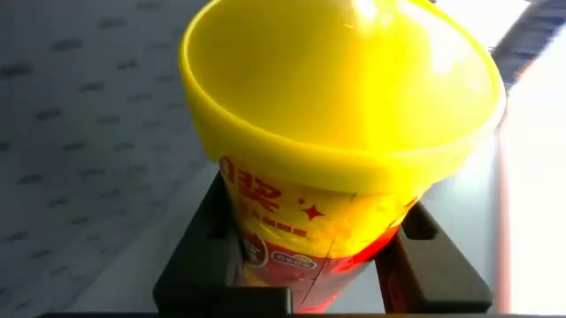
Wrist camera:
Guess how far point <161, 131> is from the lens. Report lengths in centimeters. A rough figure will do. 24 centimeters
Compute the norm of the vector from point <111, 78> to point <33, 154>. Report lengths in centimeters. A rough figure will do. 6 centimeters
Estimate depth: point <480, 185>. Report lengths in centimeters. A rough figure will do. 31 centimeters
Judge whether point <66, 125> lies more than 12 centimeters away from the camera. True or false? true
